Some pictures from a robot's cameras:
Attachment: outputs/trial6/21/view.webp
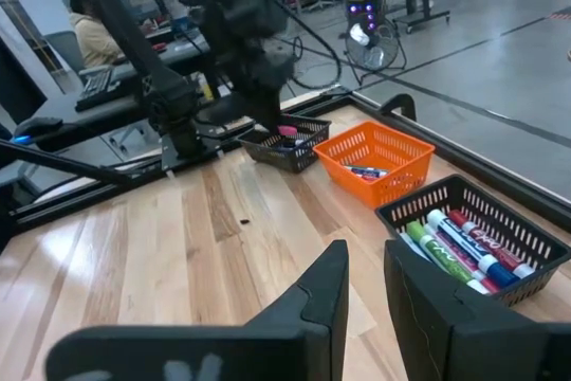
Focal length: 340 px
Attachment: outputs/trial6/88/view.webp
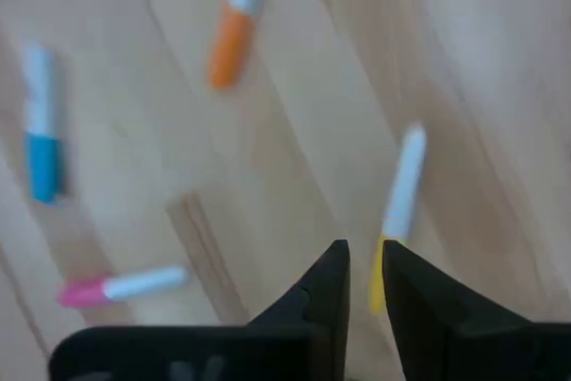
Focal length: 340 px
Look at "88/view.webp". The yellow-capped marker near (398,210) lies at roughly 16.4 centimeters from the camera.
